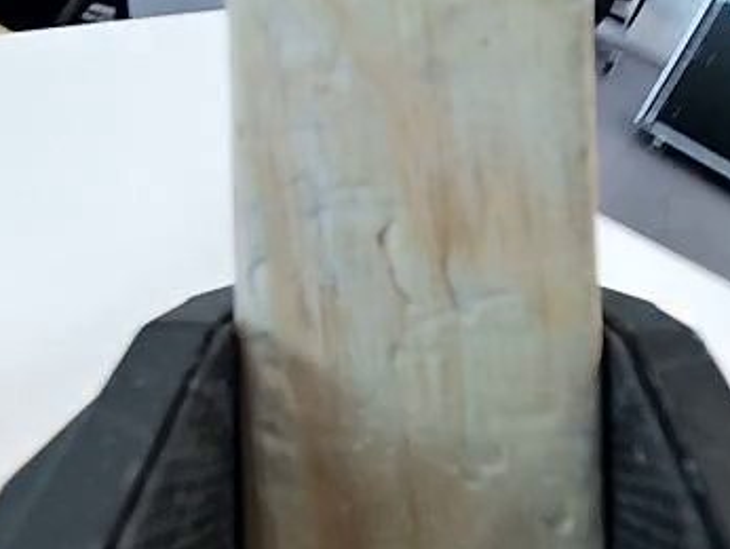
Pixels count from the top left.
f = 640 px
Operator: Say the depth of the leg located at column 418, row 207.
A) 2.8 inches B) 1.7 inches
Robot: A)
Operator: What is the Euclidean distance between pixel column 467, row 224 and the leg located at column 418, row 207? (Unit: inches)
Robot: 0.2 inches
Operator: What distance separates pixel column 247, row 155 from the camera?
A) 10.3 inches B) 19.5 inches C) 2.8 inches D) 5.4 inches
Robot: C)
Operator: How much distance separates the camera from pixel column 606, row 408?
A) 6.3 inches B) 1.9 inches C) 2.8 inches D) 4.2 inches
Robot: C)
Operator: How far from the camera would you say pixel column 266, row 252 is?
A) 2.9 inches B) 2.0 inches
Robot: A)
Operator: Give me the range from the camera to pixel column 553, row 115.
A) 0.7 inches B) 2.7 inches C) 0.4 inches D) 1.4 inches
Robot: B)
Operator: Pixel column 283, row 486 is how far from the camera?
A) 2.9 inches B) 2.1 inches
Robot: A)
